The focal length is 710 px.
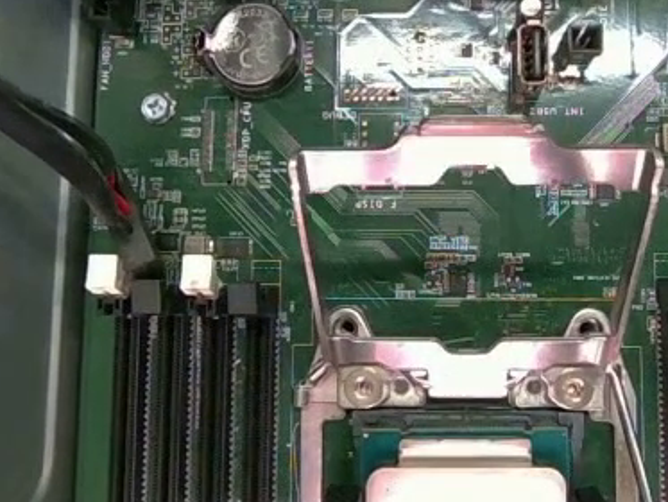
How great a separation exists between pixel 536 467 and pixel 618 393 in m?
0.025

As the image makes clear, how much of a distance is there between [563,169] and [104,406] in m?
0.119

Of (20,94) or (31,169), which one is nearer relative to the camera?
(20,94)

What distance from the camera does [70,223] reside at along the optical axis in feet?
0.565

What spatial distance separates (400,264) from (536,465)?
0.173 feet

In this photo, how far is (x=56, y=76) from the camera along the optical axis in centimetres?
16.7

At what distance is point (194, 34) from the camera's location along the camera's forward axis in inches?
6.79

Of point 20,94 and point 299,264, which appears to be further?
point 299,264

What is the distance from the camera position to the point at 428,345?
16.0cm

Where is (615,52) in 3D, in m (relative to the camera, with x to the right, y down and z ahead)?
(0.067, -0.047, 0.160)

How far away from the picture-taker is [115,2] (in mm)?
171

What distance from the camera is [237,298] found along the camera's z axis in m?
0.151

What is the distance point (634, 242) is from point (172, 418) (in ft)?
0.371

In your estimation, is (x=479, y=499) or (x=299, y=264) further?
(x=299, y=264)

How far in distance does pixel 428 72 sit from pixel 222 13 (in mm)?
51

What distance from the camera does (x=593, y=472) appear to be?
6.10 inches

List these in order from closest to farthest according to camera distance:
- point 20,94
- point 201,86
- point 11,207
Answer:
point 20,94
point 11,207
point 201,86

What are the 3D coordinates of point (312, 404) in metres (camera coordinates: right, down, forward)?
(-0.004, 0.034, 0.164)

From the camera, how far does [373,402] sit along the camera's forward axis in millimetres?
159

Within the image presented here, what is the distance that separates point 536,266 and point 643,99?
47mm

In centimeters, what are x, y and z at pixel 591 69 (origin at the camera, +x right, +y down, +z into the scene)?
(6.1, -4.3, 16.0)

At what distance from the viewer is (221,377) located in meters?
0.167

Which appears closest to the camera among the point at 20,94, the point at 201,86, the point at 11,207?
the point at 20,94
